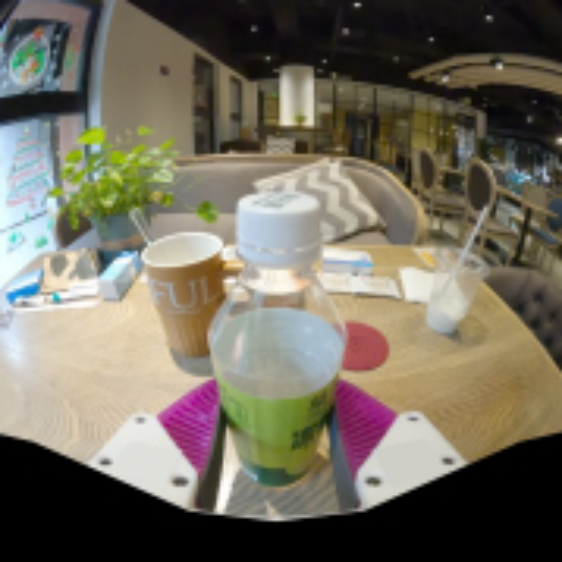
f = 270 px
[INFO] can see the striped cushion: Yes.
[INFO] the small red coaster distance from viewpoint: 32.9 cm.
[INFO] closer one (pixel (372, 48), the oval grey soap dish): Not in view.
[INFO] pixel (271, 287) camera depth: 8.5 cm.
[INFO] pixel (441, 136) to pixel (394, 456) straight line: 705.1 cm.
[INFO] worktop visible: Yes.
[INFO] leafy green plant (x, y): (114, 174)
